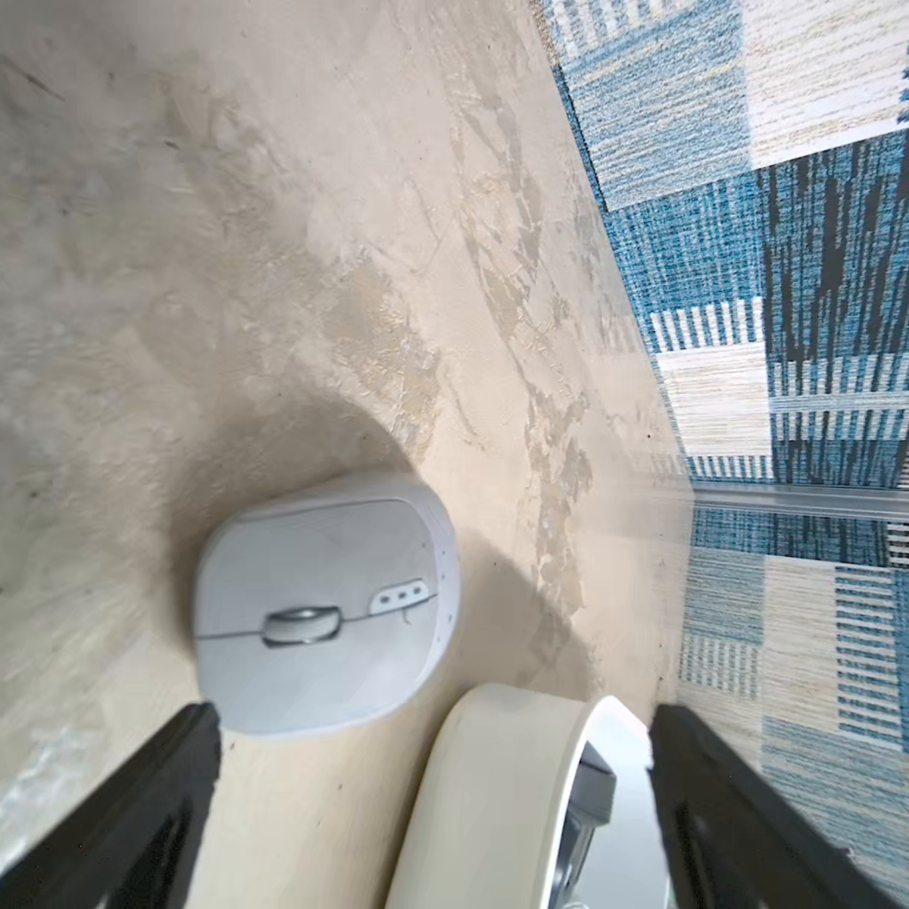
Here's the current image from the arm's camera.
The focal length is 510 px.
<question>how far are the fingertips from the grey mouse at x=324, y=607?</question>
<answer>Close to 4.3 centimetres.</answer>
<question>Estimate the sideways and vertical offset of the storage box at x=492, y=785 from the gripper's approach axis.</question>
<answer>Move 1.9 centimetres to the right and 9.9 centimetres down.</answer>
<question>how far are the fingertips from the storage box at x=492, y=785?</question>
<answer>Close to 11.2 centimetres.</answer>
